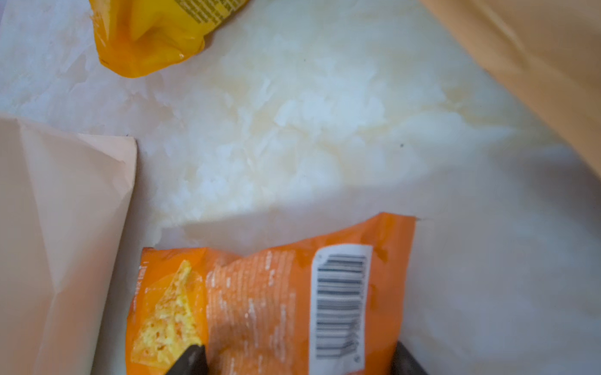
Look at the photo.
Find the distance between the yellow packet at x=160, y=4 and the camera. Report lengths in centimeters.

About 13 centimeters

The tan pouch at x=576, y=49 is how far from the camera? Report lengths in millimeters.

About 58 millimeters

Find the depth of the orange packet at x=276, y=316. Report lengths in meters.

About 0.07 meters

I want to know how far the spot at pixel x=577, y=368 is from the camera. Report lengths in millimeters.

About 76 millimeters

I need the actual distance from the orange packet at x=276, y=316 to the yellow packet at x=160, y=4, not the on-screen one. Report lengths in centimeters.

About 13 centimeters

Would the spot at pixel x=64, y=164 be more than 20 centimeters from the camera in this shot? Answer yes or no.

No

